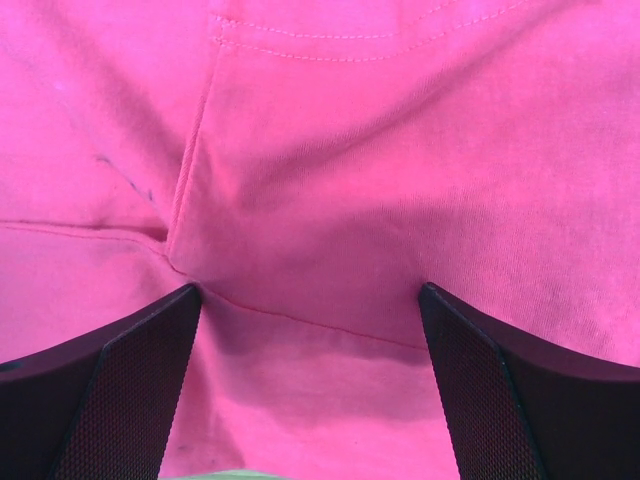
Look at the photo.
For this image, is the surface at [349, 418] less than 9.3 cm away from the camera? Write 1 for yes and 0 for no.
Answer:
0
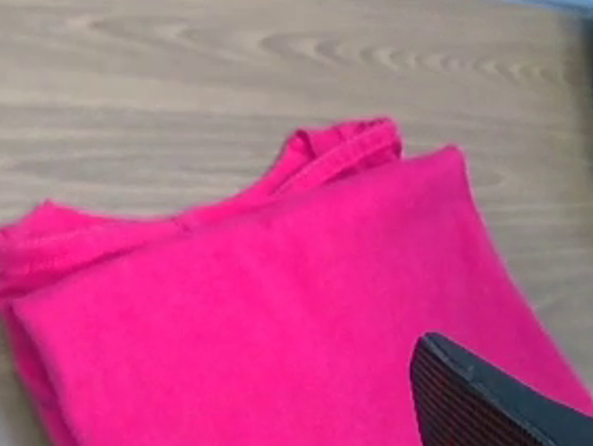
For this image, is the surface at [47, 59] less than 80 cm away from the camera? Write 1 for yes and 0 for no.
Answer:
1
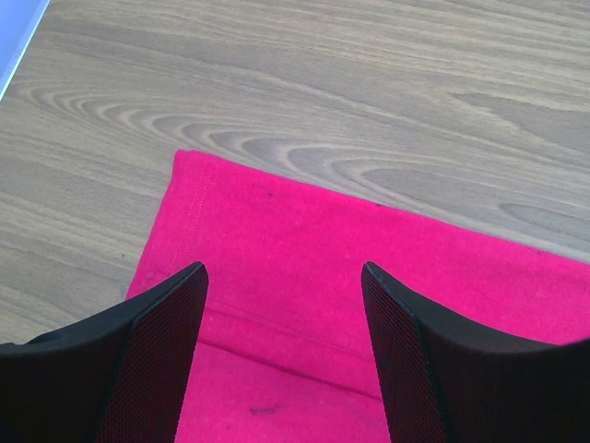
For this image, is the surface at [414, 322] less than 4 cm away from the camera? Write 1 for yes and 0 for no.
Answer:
0
